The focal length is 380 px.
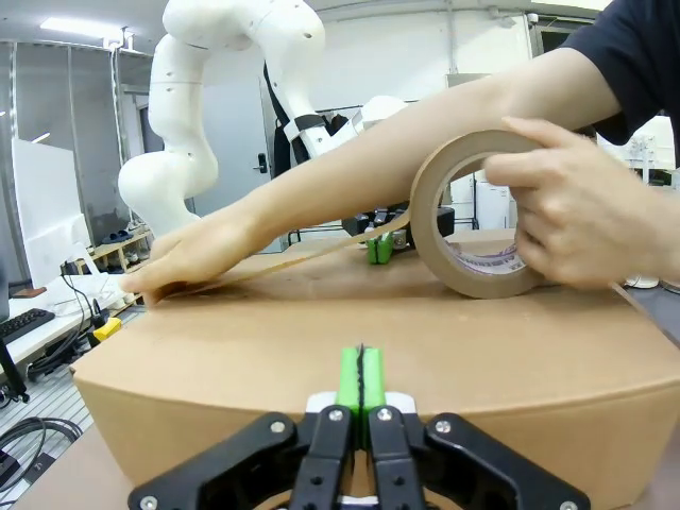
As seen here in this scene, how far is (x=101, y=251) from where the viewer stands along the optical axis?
249.7 centimetres

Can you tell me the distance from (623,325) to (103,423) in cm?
31.9

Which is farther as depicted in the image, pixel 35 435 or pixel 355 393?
pixel 35 435

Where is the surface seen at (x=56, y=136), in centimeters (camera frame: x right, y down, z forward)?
(-237.9, -107.0, 242.6)

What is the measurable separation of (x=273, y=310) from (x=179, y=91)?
1.893ft

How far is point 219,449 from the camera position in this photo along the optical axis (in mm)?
91

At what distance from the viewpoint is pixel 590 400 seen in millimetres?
129

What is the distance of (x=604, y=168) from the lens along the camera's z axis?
0.172 metres

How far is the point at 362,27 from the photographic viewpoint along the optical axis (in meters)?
3.443

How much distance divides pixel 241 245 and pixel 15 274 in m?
3.498

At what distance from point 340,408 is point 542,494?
63 millimetres

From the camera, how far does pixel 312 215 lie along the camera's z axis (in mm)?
288

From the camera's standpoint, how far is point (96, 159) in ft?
9.480

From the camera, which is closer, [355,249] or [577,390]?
[577,390]

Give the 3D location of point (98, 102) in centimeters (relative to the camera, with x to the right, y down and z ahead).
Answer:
(-225.4, -150.6, 280.7)

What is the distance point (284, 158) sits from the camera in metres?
3.783

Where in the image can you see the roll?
(474,230)

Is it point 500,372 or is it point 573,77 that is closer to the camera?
point 500,372
